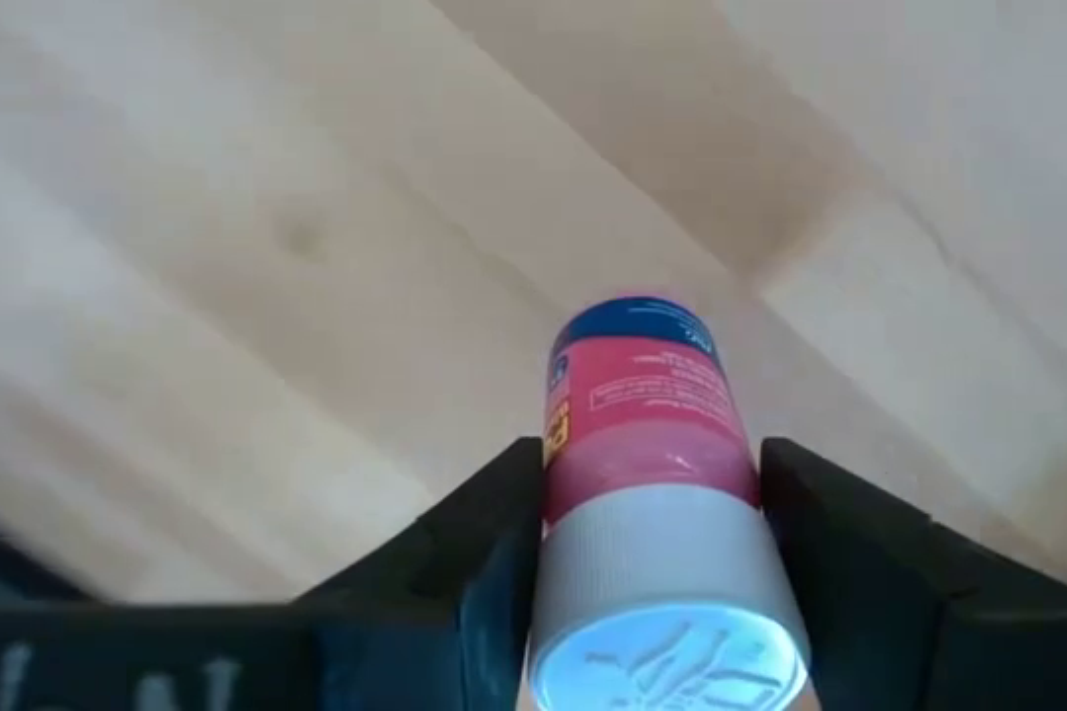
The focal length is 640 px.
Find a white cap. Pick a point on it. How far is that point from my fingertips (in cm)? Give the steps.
Where the fingertips would meet: pixel (661, 460), depth ~ 10.9 cm
White cap: pixel (668, 631), depth ~ 7.6 cm
Ahead = object depth - fingertip depth = 7.6 - 10.9 = -3.3 cm
Right of the fingertips ~ -0.2 cm
Down from the fingertips ~ 1.5 cm
Straight-line distance = sqrt(ahead**2 + right**2 + down**2) = sqrt((-3.3)**2 + (-0.2)**2 + 1.5**2) = 3.6 cm
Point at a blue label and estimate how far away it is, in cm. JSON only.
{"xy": [637, 316], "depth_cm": 12.6}
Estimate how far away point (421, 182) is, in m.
0.204
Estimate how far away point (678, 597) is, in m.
0.074
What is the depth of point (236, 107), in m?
0.205
